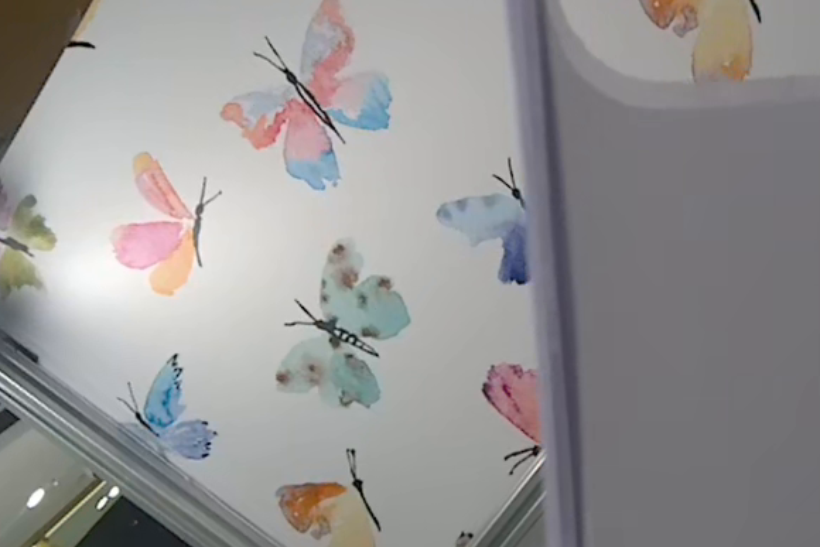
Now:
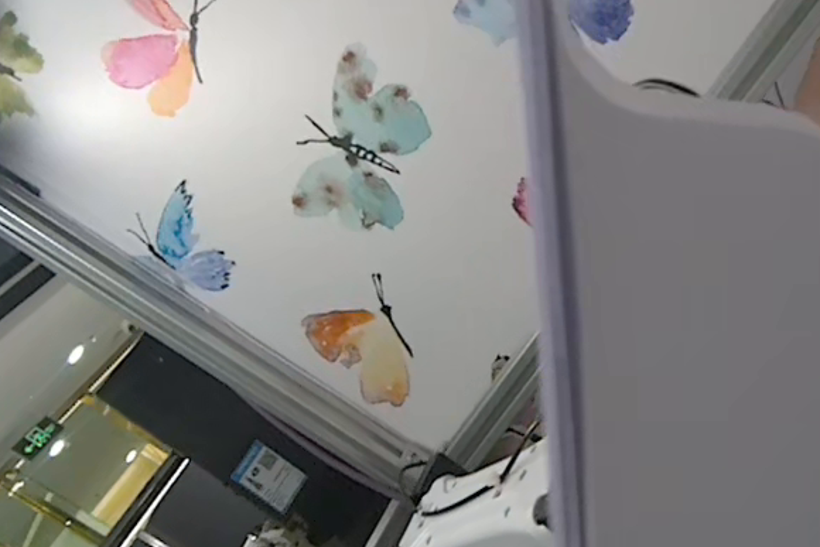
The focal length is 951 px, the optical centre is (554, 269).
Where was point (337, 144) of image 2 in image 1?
[322, 327]
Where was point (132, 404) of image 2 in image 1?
out of view
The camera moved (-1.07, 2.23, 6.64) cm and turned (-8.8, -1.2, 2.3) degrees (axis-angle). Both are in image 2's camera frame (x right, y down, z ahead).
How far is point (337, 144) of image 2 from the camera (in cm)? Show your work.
In image 1: (322, 327)
Lens distortion: small, but non-square pixels can throw off triangulation
Depth by eye: about 79.8 cm
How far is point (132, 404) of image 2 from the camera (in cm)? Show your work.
In image 1: out of view, so can't triangulate
Depth by eye: about 94.5 cm
